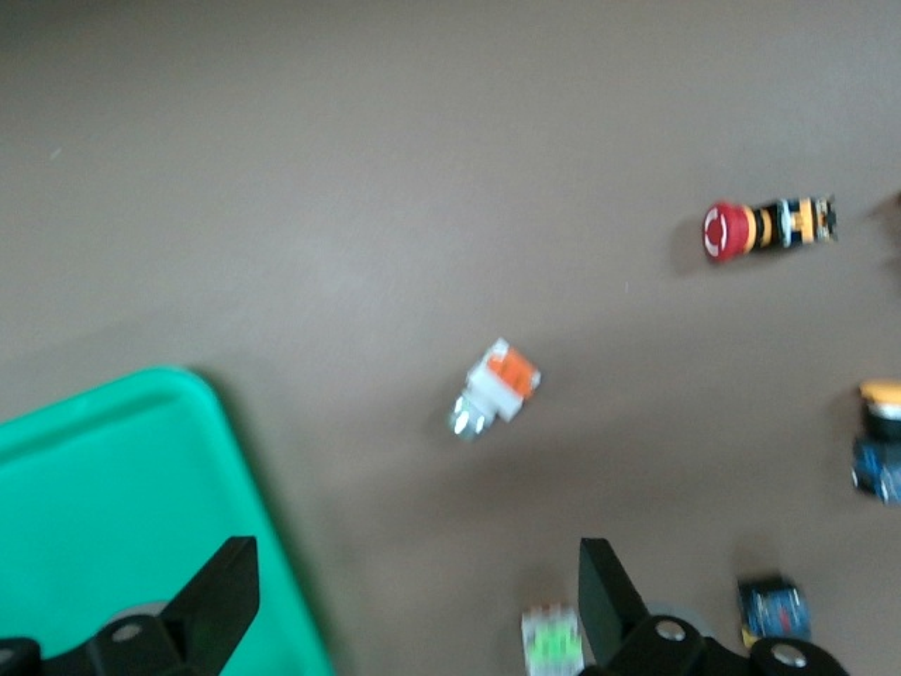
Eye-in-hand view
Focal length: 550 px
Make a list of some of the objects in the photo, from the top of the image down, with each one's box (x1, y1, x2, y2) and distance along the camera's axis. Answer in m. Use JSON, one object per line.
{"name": "red emergency stop button", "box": [704, 203, 750, 262], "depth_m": 0.354}
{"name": "white orange electronic component", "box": [449, 339, 541, 441], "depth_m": 0.355}
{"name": "green plastic tray", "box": [0, 368, 332, 676], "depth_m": 0.371}

